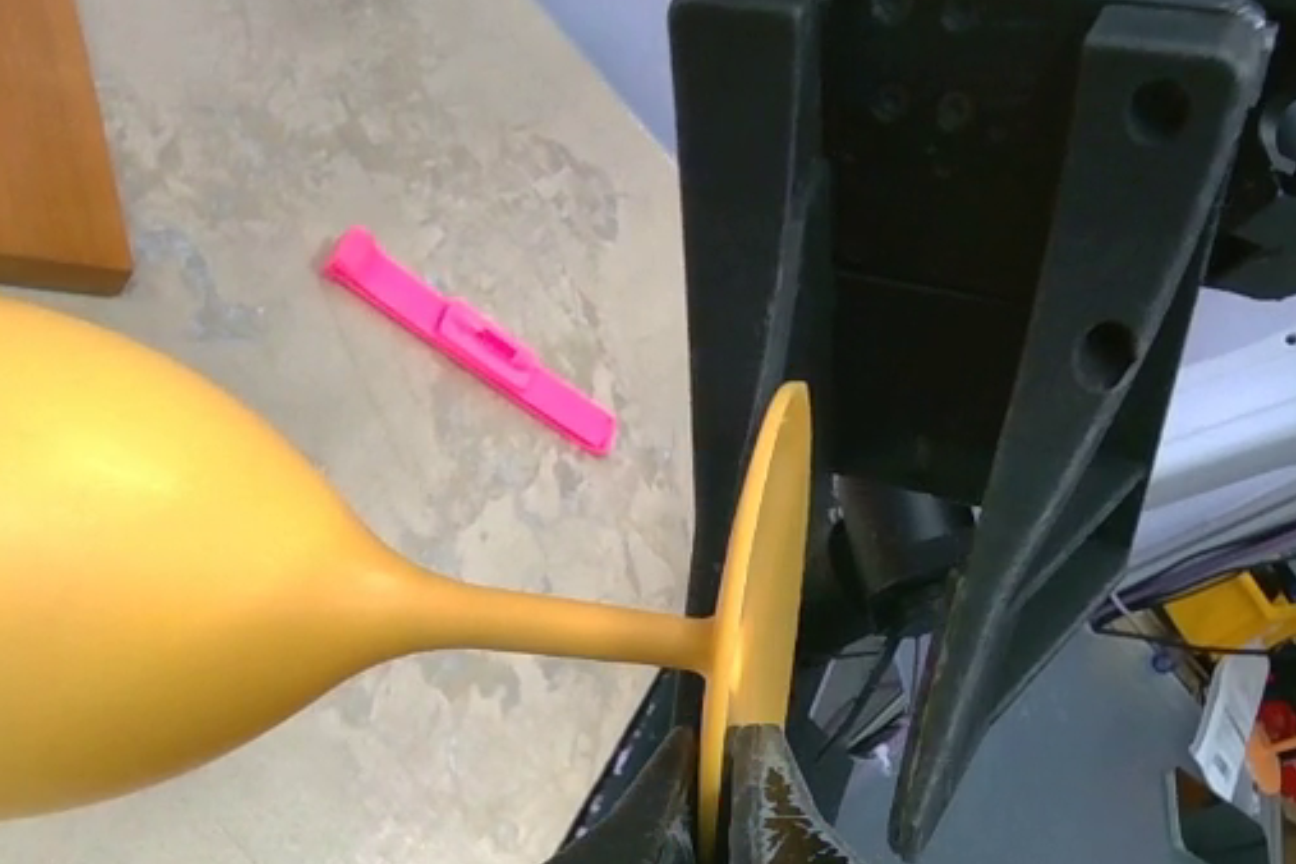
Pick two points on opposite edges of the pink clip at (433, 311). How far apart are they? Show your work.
Physical size ≈ 15.9 cm
Opposite edges: (335, 245), (615, 434)
Apparent size = √((615 - 335)² + (434 - 245)²) = 338 px
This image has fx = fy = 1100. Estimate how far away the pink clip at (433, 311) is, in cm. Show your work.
Distance = focal length × physical size / apparent size = 1100 × 15.9 / 338 = 51.7 cm
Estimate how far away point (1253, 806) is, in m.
0.955
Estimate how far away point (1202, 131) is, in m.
0.142
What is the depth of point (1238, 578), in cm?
88.8
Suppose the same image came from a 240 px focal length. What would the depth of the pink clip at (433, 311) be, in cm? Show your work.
Distance = focal length × physical size / apparent size = 240 × 15.9 / 338 = 11.3 cm
